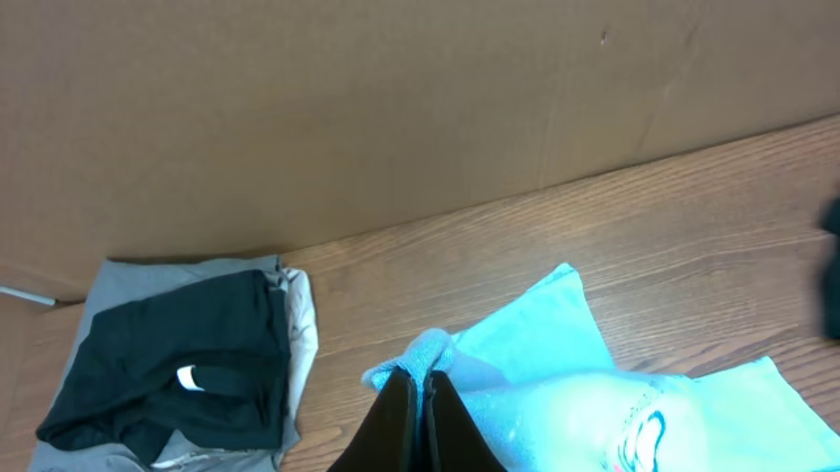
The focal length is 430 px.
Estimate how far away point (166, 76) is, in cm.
32.6
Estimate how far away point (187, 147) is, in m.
0.396
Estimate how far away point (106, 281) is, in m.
0.523
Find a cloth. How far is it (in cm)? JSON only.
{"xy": [126, 282], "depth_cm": 51.7}
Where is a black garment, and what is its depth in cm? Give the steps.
Position in the image: (208, 327)
Edges: (65, 384), (289, 356)
Size in the image = sqrt((289 - 65)**2 + (384 - 356)**2) = 226 px
True size ~ 23.2 cm
Depth = focal length * true size / size in the image = 430 * 23.2 / 226 = 44.1 cm
